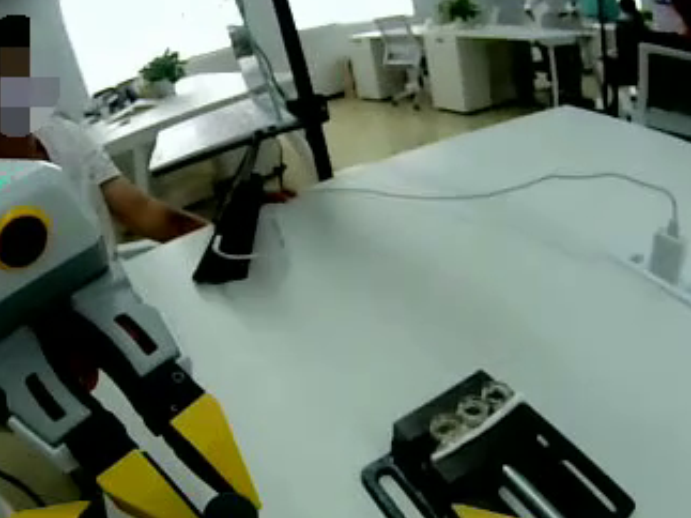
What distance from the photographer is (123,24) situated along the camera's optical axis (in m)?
3.424

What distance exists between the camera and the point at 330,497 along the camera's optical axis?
0.923ft

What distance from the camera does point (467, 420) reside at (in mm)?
266

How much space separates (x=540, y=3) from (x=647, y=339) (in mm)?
3980

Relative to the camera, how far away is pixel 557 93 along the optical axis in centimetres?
317.8

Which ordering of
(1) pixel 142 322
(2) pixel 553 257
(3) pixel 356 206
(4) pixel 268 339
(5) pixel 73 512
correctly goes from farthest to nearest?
(3) pixel 356 206 → (2) pixel 553 257 → (4) pixel 268 339 → (1) pixel 142 322 → (5) pixel 73 512

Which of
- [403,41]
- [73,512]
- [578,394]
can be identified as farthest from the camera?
[403,41]

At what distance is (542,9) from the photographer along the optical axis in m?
3.266

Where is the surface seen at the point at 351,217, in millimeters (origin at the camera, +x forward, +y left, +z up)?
(653, -10, 60)

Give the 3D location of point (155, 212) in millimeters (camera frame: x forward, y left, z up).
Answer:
(894, 397, 102)

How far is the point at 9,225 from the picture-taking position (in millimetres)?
133

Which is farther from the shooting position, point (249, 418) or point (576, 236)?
point (576, 236)

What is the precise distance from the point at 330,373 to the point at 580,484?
0.231 meters

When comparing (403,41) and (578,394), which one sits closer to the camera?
(578,394)

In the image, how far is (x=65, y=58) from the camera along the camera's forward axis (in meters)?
3.331

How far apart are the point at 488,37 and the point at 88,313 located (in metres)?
3.595

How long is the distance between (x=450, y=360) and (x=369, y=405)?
84 millimetres

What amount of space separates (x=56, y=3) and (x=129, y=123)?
235.1 centimetres

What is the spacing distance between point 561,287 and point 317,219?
356mm

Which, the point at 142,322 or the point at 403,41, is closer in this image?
the point at 142,322

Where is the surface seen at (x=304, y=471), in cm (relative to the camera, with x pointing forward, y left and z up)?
(30.2, 2.5, -15.4)

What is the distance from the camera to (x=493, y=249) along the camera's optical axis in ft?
1.734

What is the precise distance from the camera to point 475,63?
3511mm
